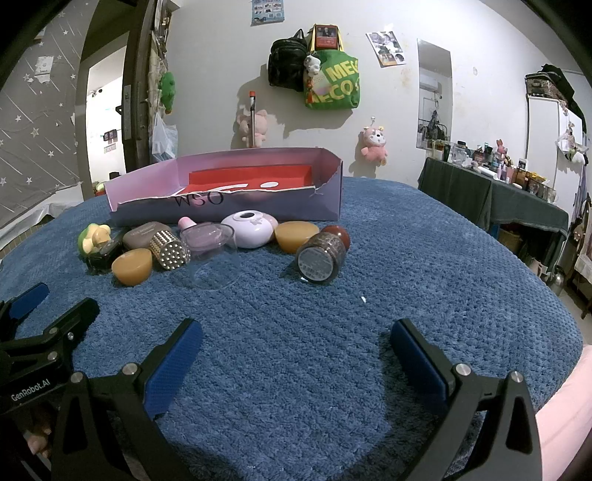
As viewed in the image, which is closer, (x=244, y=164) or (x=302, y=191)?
(x=302, y=191)

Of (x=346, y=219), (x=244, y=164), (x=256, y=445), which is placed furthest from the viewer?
(x=244, y=164)

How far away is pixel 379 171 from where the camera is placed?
138.0 cm

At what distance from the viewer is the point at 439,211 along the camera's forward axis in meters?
0.310

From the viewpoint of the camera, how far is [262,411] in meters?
0.077

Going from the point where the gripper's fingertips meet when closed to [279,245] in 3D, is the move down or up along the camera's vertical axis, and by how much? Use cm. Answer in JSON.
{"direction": "up", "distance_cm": 4.6}

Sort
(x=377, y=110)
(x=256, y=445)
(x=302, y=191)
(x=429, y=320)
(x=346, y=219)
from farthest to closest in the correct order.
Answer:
(x=377, y=110) > (x=346, y=219) > (x=302, y=191) > (x=429, y=320) > (x=256, y=445)

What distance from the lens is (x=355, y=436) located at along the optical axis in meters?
0.066

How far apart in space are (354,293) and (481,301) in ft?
0.335

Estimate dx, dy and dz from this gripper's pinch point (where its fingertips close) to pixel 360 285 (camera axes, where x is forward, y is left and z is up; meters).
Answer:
(0.020, -0.043, 0.017)

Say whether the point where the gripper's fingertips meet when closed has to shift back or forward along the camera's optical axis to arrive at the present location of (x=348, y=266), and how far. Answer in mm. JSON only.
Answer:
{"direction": "forward", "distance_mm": 41}

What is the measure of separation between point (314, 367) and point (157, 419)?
0.255 ft

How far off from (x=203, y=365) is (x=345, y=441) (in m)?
0.073

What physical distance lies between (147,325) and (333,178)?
210 mm

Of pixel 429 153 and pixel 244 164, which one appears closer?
pixel 244 164

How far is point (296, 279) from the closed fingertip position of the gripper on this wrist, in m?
0.034

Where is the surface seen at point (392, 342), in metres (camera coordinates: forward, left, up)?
(0.103, -0.049, -0.044)

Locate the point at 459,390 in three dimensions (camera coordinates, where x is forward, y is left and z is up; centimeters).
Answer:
(5.0, -5.3, -4.4)

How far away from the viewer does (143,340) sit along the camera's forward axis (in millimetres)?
102

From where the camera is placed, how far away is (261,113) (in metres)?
1.169

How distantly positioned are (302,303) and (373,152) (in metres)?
1.361

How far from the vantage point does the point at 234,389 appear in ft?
0.279

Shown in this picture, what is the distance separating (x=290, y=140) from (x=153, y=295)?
1.388m

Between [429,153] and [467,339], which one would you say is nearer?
[467,339]

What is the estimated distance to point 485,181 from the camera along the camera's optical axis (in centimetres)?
74.9

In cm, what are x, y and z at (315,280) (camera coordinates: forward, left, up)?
(15.0, -1.2, -1.6)

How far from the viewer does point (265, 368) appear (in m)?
0.096
